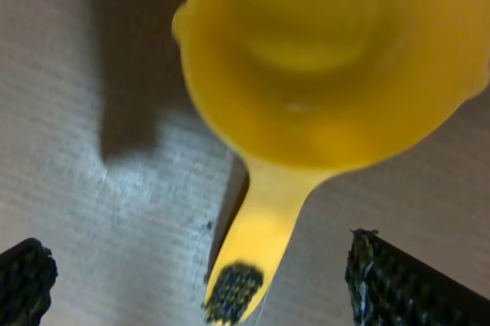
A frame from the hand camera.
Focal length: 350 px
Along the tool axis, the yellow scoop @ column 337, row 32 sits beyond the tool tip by 3.3 cm.
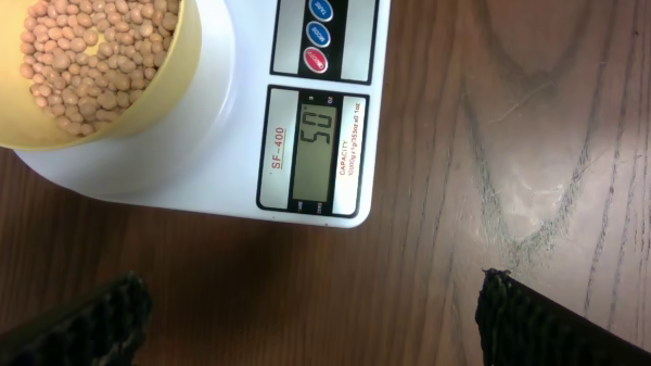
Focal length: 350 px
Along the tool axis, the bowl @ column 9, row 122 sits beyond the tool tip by 8.0 cm.
